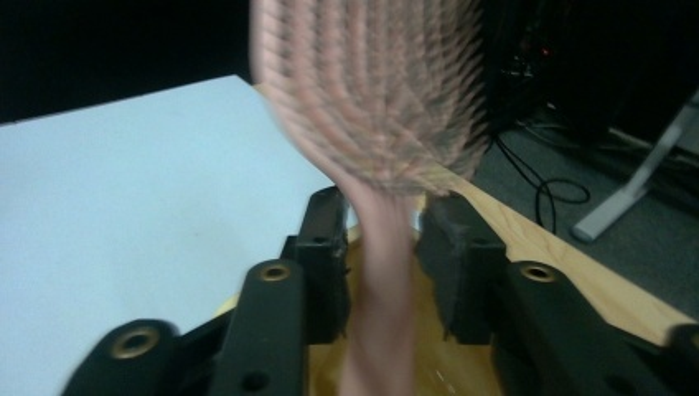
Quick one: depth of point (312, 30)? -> approximately 8.3 centimeters
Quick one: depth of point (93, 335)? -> approximately 20.7 centimeters
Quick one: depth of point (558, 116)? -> approximately 172.9 centimeters
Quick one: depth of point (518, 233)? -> approximately 31.8 centimeters
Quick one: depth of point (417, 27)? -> approximately 8.3 centimeters
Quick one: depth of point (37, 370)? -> approximately 19.1 centimeters
